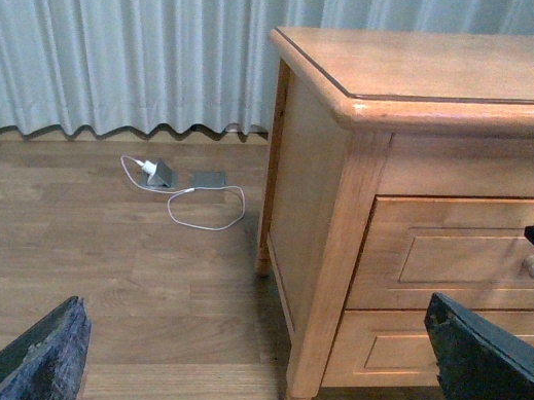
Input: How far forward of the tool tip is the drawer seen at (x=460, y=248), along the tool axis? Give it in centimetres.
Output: Still 28.2 cm.
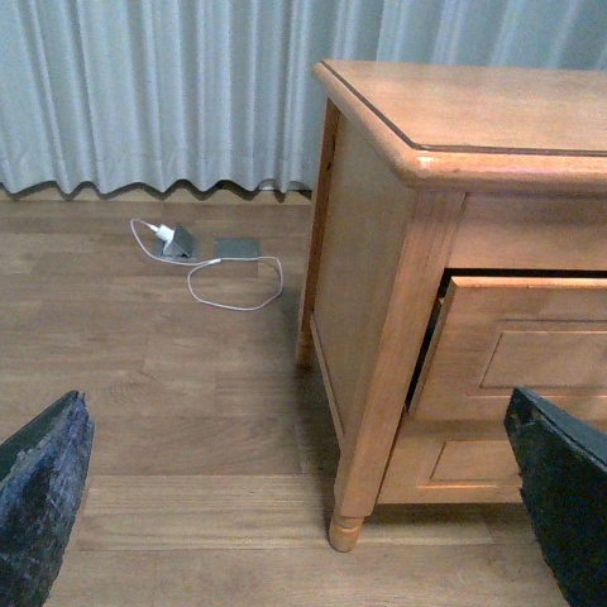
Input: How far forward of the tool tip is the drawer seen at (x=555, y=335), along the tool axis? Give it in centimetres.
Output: Still 28.1 cm.
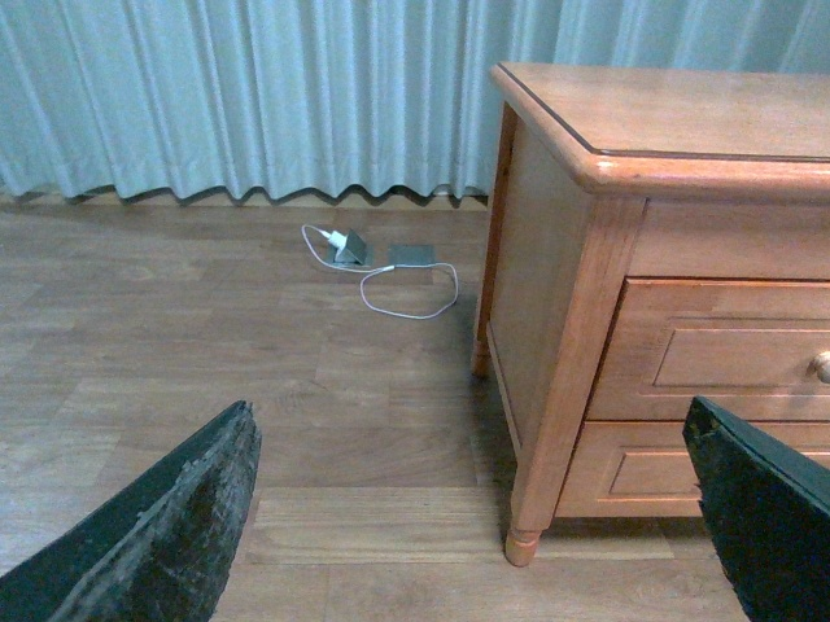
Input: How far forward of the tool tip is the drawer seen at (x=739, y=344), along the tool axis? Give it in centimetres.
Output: Still 28.1 cm.
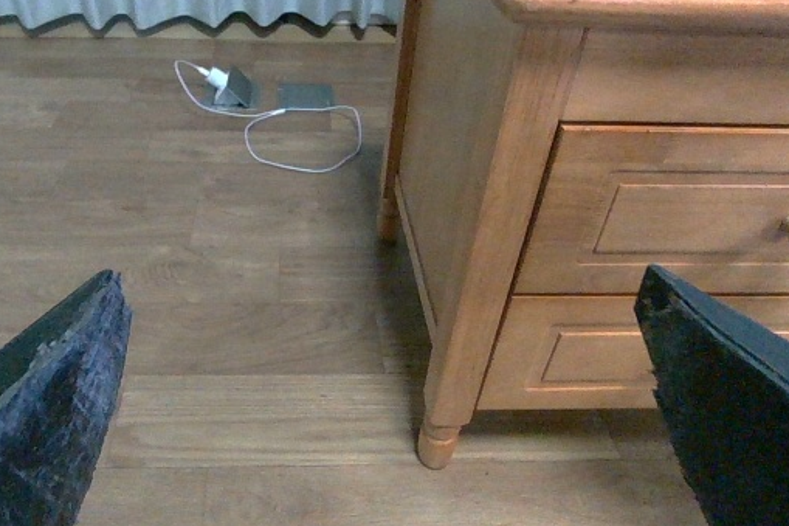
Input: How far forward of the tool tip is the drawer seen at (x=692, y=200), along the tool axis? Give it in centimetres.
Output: Still 28.2 cm.
